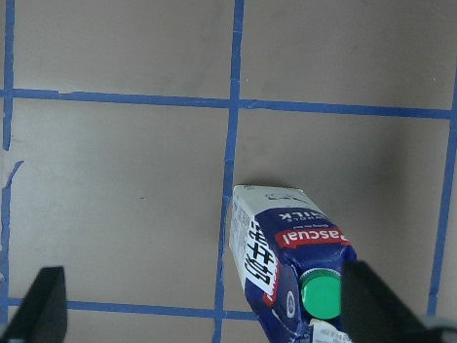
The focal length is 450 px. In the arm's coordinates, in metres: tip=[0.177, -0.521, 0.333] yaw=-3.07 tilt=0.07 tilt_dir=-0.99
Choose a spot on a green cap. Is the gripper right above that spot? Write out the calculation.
Green cap: at (319, 283)
Spot straight below the gripper: (189, 152)
Offset right in the picture: about 0.085 m
Offset up in the picture: about -0.065 m
Picture right, in the arm's axes = (cos(yaw), sin(yaw)) = (cos(-3.07), sin(-3.07)) = (-0.997, -0.072)
Picture up, in the arm's axes = (-sin(yaw), cos(yaw)) = (0.072, -0.997)
Move = offset right * picture right + offset up * picture up = 0.085 * (-0.997, -0.072) + (-0.065) * (0.072, -0.997) = (-0.089, 0.059) m
Target = tip + move = (0.177, -0.521) + (-0.089, 0.059) = (0.088, -0.462) m
Length of the move = sqrt((-0.089)^2 + 0.059^2) = 0.107 m
Lined up (within 0.02 m)? 0.107 >= 0.02, so no
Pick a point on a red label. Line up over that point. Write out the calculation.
Red label: at (288, 239)
Spot straight below the gripper: (189, 152)
Offset right in the picture: about 0.070 m
Offset up in the picture: about -0.043 m
Picture right, in the arm's axes = (cos(yaw), sin(yaw)) = (cos(-3.07), sin(-3.07)) = (-0.997, -0.072)
Picture up, in the arm's axes = (-sin(yaw), cos(yaw)) = (0.072, -0.997)
Move = offset right * picture right + offset up * picture up = 0.070 * (-0.997, -0.072) + (-0.043) * (0.072, -0.997) = (-0.073, 0.038) m
Target = tip + move = (0.177, -0.521) + (-0.073, 0.038) = (0.104, -0.483) m
Length of the move = sqrt((-0.073)^2 + 0.038^2) = 0.082 m
Lined up already (within 0.02 m)? 0.082 >= 0.02, so no
